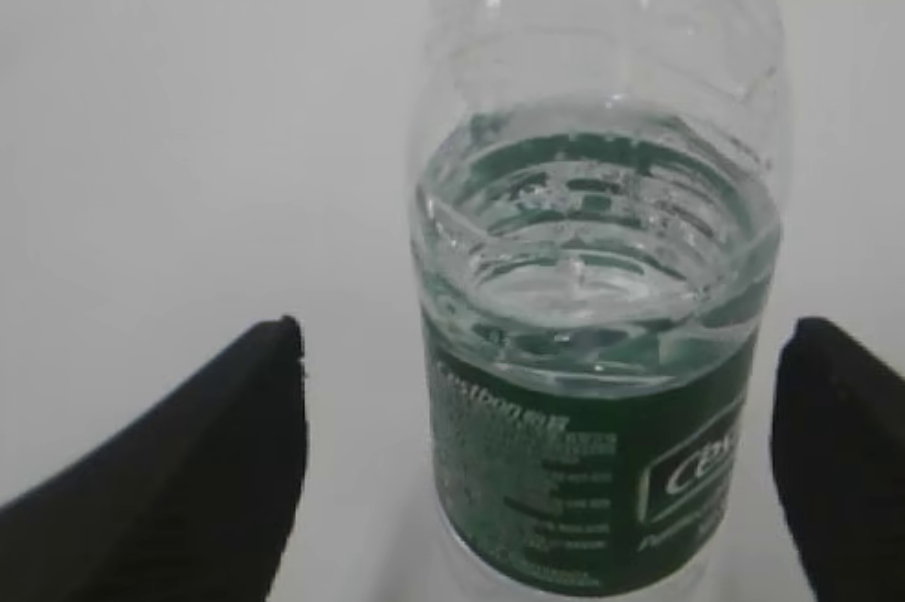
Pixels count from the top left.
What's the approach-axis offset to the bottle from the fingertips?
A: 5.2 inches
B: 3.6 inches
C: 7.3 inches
C
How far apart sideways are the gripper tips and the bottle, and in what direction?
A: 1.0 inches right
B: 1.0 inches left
A
